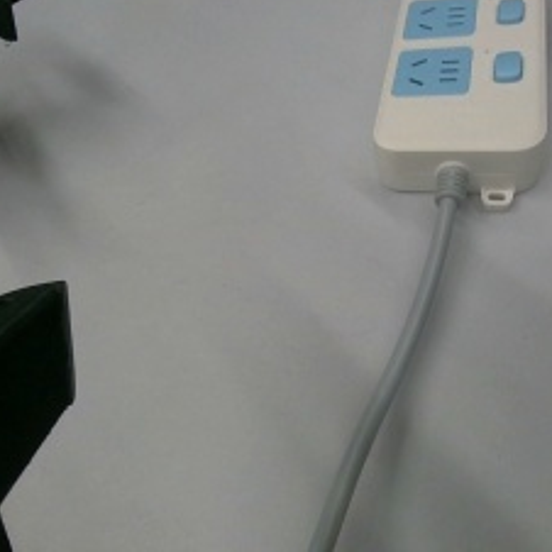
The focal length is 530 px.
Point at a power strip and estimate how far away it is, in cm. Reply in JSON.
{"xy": [462, 101], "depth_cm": 23.2}
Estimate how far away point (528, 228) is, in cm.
22.1
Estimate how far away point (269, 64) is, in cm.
33.6
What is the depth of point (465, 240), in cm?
22.6
